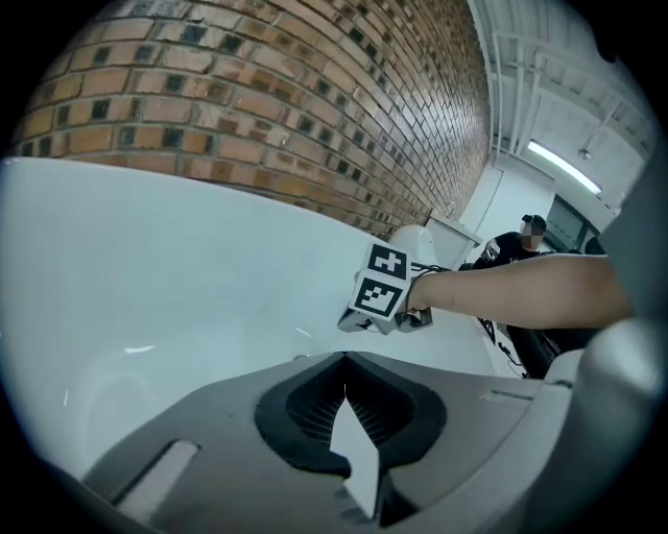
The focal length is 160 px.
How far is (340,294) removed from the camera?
565 mm

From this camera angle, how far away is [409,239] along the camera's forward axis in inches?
31.62

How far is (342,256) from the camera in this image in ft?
1.743

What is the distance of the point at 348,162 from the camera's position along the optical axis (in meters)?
0.496

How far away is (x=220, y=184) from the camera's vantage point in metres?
0.311

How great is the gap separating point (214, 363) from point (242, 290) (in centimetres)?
25.4

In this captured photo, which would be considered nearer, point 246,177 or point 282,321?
point 246,177

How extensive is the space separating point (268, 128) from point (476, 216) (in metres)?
3.171

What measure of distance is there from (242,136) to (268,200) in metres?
0.173

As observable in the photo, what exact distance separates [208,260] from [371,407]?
423mm

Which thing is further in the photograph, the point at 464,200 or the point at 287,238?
the point at 464,200

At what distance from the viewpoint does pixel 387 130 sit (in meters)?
0.495

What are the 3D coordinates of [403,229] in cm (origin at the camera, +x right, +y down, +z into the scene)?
(38.2, -20.1, 84.6)

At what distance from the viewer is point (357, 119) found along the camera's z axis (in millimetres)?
404

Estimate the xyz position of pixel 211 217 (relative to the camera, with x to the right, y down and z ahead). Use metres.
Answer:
(-0.276, -0.106, 0.289)

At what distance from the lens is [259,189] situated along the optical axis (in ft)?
1.256

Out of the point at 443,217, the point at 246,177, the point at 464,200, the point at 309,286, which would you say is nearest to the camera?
the point at 246,177

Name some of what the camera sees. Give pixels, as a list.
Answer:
- long strip light (564, 166)
- white ceiling (543, 74)
